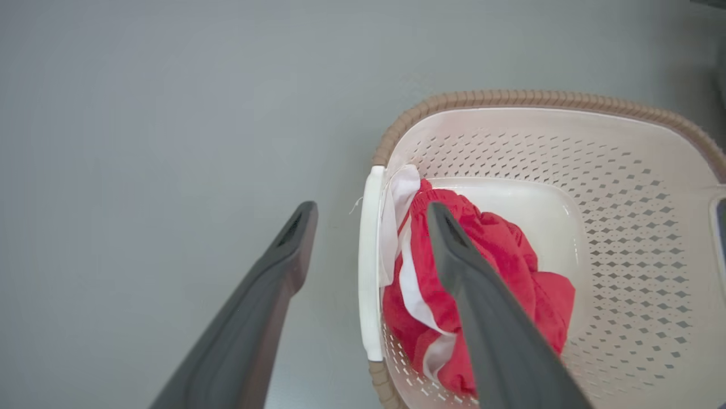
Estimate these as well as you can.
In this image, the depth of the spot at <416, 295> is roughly eight inches.
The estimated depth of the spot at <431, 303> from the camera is eight inches.
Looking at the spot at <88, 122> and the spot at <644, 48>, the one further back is the spot at <644, 48>.
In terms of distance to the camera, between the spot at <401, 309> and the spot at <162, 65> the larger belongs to the spot at <162, 65>.
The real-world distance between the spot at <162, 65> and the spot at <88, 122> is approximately four inches.
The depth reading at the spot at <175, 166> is twelve inches.
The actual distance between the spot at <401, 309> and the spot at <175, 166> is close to eleven inches.
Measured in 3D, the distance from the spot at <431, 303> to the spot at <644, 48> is twenty inches.
